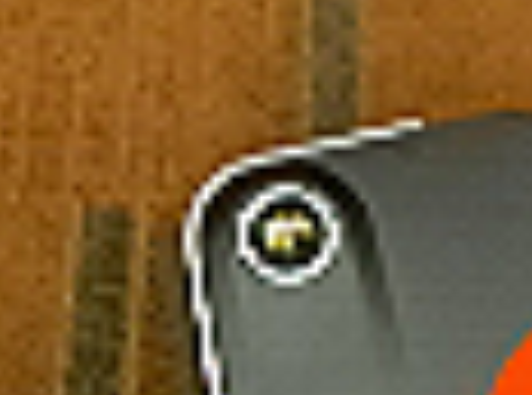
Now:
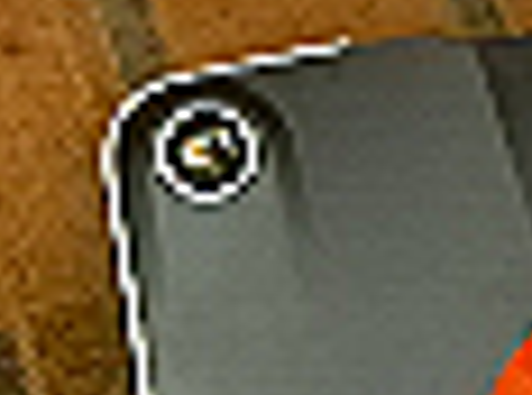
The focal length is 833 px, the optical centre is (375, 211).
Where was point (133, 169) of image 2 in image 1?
moved
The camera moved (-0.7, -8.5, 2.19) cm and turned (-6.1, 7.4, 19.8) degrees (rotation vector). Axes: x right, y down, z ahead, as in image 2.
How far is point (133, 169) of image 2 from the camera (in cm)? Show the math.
Match in image 1: it moved, so can't triangulate
Depth by eye ≈ 43.5 cm
